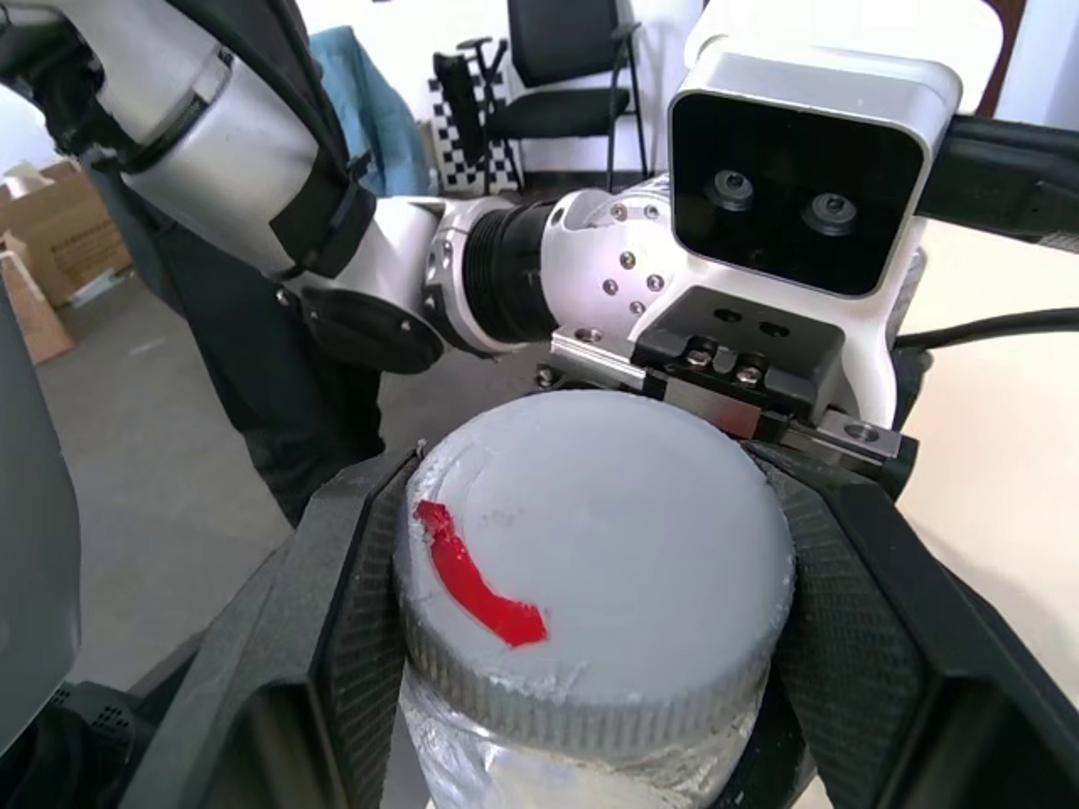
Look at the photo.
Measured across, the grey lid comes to 4.5 cm.
